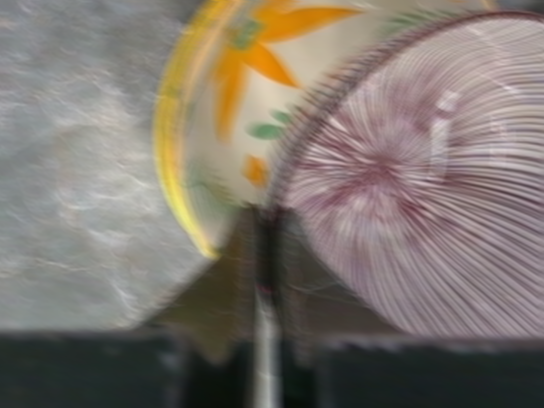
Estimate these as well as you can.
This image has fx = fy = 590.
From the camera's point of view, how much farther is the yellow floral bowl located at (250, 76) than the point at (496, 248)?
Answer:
The distance from the camera to the yellow floral bowl located at (250, 76) minus the distance to the point at (496, 248) comes out to 1.3 in.
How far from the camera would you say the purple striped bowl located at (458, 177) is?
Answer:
The distance from the camera to the purple striped bowl located at (458, 177) is 7.0 in.
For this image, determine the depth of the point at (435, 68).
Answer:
The point at (435, 68) sits 6.2 in from the camera.
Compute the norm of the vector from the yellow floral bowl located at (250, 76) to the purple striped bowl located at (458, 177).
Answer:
The distance separating the yellow floral bowl located at (250, 76) and the purple striped bowl located at (458, 177) is roughly 3.2 in.
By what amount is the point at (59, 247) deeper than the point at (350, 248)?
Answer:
Subtracting the depth of the point at (350, 248) from that of the point at (59, 247) gives 2.5 in.
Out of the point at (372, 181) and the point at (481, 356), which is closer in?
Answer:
Looking at the point at (372, 181) and the point at (481, 356), what sits nearer the lens is the point at (481, 356).
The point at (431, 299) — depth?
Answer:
The point at (431, 299) is at a depth of 6.9 in.
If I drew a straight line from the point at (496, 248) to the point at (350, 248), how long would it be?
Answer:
Taking depth into account, the point at (496, 248) and the point at (350, 248) are 1.8 in apart.
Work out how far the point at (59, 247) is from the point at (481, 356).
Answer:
The distance from the point at (59, 247) to the point at (481, 356) is 8.9 in.
